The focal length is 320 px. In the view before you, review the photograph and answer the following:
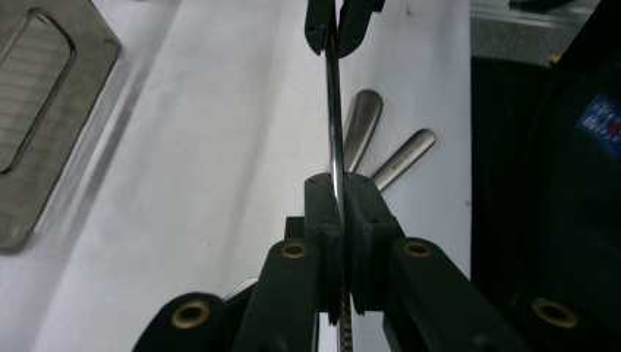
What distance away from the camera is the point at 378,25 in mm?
232

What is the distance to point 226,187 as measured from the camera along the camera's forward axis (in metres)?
0.19

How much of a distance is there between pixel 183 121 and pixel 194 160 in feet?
0.10

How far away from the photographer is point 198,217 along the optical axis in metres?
0.18

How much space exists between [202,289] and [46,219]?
10.1cm

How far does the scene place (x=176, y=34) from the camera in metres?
0.23

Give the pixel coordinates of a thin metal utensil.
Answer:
[334, 116]

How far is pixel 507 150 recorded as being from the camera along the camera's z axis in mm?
241

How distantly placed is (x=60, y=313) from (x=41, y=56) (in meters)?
0.13

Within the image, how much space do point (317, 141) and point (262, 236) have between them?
0.219ft

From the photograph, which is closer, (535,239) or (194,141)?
(194,141)

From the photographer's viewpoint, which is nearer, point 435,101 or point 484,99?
point 435,101

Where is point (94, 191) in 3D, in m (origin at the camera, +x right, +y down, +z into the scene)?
(-0.126, 0.009, 0.185)

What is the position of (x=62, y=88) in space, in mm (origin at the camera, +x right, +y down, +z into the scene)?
(-138, -48, 176)

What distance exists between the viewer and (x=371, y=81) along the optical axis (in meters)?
0.21

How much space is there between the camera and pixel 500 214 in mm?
234

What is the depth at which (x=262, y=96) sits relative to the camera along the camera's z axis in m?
0.21

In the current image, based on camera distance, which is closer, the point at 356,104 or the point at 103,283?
the point at 103,283
